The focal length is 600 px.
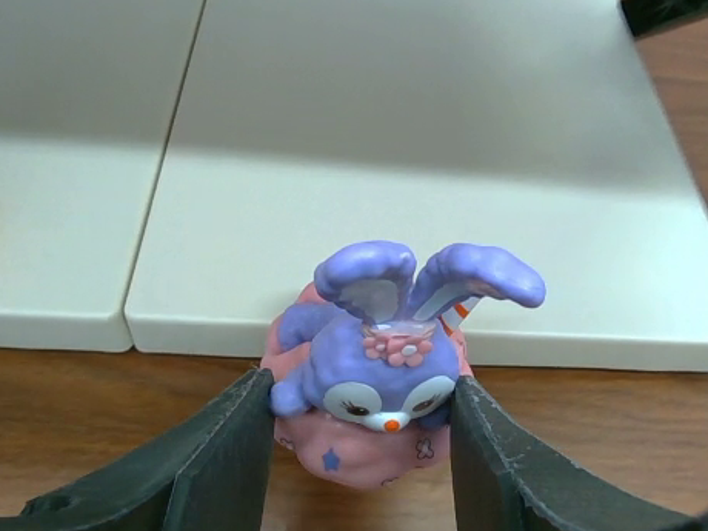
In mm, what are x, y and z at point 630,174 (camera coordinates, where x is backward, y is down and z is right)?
(-257, -40, 121)

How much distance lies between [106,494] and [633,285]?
0.652 ft

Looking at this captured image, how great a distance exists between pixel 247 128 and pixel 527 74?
0.461 ft

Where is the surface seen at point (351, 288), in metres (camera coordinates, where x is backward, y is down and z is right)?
(-0.104, 0.004, 0.000)

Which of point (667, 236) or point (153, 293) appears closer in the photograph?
point (153, 293)

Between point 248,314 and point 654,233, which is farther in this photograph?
point 654,233

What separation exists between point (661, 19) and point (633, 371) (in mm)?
203

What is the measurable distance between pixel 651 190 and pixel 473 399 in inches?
6.94

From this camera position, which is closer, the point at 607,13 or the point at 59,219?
the point at 59,219

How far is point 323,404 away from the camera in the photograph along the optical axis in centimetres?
12.8

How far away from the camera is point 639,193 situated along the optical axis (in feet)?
0.821

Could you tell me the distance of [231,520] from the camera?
4.07 inches

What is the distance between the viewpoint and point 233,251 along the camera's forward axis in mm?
216

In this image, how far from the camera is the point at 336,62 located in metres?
0.287

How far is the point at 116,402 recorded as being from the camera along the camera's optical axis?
20.8 cm

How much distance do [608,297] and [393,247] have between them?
14.5 cm

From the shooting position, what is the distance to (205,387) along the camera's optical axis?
0.700 ft

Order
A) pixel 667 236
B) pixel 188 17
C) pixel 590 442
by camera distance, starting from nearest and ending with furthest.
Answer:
pixel 590 442, pixel 667 236, pixel 188 17

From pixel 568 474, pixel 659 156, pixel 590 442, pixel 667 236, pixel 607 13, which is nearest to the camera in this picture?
pixel 568 474

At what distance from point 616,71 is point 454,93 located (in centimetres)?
9.2

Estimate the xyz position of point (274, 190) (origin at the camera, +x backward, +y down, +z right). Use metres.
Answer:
(-0.235, -0.029, -0.030)

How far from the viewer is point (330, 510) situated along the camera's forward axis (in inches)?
7.53

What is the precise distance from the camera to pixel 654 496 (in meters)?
0.200
